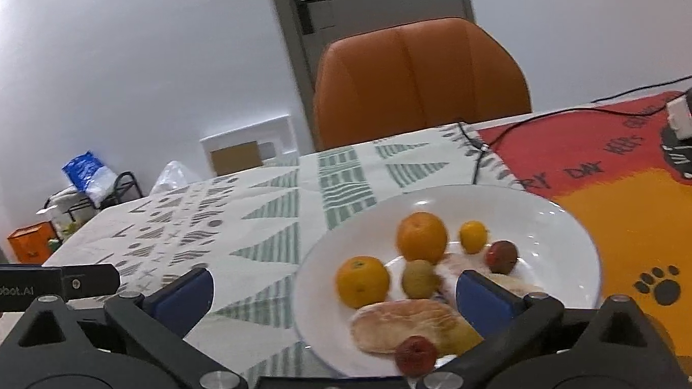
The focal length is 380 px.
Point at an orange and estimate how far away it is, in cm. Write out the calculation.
Position in the image: (362, 277)
Edges: (337, 288), (388, 272)
Span in pixels = √((388 − 337)² + (288 − 272)²) = 53 px
Physical span ≈ 3.7 cm
Depth = focal length × physical span / span in pixels = 380 × 3.7 / 53 = 26.5 cm
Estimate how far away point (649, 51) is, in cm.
58.3
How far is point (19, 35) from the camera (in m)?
1.543
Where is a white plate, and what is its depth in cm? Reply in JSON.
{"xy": [558, 252], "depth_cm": 22.9}
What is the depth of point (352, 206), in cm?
41.5
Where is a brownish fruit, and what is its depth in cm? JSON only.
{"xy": [501, 257], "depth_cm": 24.4}
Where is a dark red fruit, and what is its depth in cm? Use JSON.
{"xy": [416, 356], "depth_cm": 19.1}
